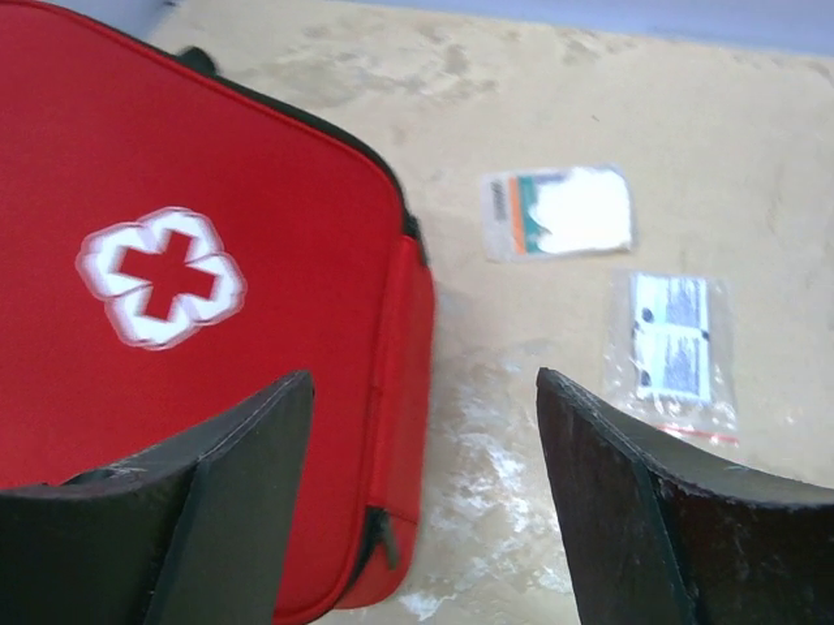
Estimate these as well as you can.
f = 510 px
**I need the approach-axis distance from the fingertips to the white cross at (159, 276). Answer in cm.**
I'd say 7.4 centimetres.

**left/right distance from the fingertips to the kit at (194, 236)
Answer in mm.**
My estimate is 106 millimetres left.

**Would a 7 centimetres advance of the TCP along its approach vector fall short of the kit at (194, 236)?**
yep

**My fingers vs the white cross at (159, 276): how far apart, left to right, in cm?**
Something like 11.5 centimetres left.

